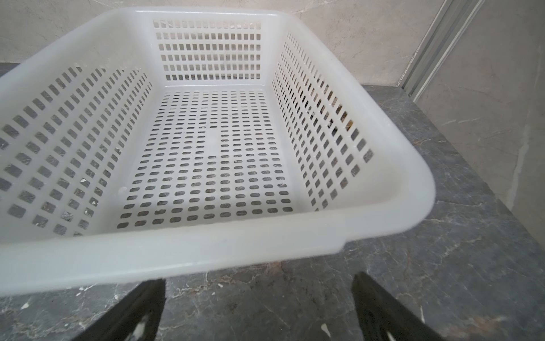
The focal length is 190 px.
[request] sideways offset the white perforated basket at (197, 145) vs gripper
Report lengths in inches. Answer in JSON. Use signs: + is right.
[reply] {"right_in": -3}
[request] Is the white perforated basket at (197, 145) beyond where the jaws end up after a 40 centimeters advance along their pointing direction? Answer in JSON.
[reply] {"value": false}
